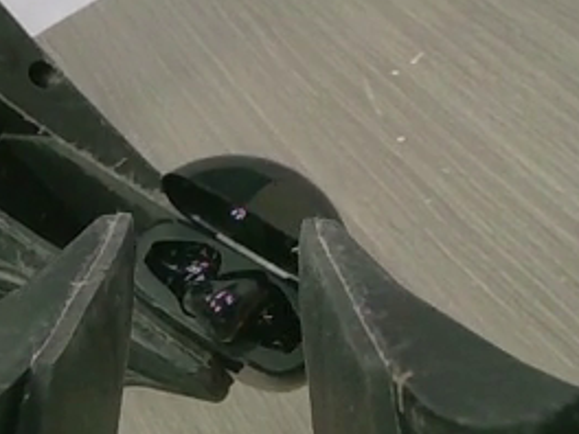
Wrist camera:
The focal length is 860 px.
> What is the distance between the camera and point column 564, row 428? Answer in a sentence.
It's 4.3cm away.
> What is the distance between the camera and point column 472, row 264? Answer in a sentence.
It's 45.5cm away.
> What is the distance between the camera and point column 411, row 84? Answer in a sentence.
It's 53.9cm away.
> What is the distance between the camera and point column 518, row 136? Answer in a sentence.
It's 49.5cm away.
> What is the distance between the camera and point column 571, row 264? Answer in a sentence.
It's 44.1cm away.
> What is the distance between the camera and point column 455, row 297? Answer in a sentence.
It's 44.8cm away.
